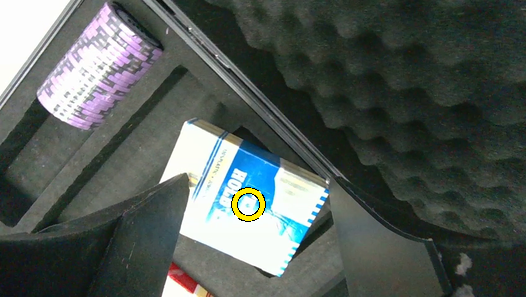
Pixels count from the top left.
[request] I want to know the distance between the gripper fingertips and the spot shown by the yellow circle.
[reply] 0.6 inches
